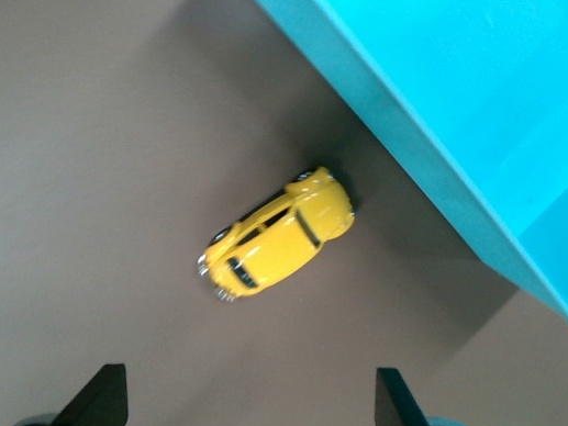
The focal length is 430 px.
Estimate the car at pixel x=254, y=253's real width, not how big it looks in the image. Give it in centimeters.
about 5.1 cm
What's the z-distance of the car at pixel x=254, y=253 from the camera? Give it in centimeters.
about 27.1 cm
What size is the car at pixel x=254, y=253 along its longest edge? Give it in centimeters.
about 10.7 cm
